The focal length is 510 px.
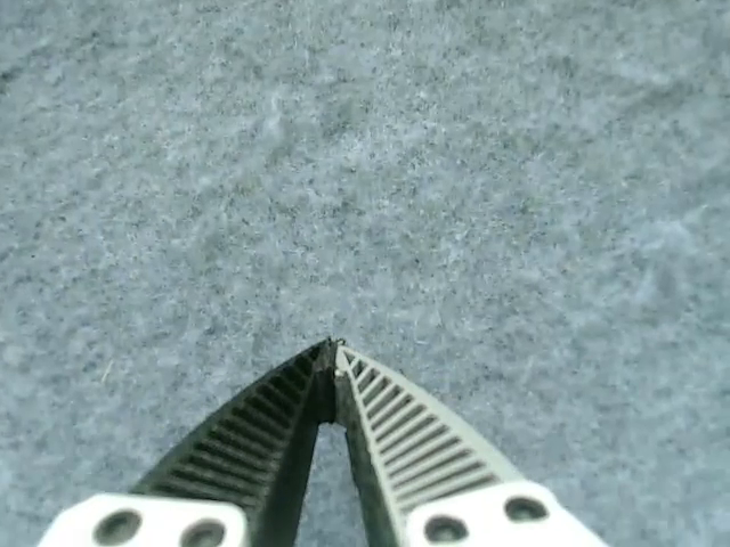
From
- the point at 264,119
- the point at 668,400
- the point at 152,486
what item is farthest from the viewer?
the point at 264,119

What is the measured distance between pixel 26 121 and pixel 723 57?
8.00 inches

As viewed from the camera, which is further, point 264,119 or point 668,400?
point 264,119

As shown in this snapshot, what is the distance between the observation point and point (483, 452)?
9.1cm

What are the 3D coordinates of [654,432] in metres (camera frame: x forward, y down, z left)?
(0.128, 0.040, -0.072)

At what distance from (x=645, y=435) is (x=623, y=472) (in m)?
0.011

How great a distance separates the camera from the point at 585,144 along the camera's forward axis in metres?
0.139

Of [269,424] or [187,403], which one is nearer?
[269,424]

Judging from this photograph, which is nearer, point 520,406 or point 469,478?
point 469,478

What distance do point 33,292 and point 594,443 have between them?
0.533 feet

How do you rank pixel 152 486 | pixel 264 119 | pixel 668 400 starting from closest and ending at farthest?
pixel 152 486 → pixel 668 400 → pixel 264 119

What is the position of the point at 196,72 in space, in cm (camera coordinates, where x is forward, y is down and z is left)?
(15.5, -6.0, 5.1)

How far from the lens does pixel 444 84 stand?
0.145 m

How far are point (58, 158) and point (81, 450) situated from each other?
8.7cm

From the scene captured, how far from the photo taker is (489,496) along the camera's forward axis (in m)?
0.076

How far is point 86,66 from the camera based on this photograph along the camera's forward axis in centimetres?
16.1

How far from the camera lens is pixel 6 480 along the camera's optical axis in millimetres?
148

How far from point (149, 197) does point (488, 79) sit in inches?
4.07

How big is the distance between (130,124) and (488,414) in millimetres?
133

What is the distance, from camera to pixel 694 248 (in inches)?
5.20

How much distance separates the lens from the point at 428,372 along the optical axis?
13.7 cm

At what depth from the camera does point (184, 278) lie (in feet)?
0.487

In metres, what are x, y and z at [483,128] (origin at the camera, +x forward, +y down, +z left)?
(0.143, -0.040, -0.032)
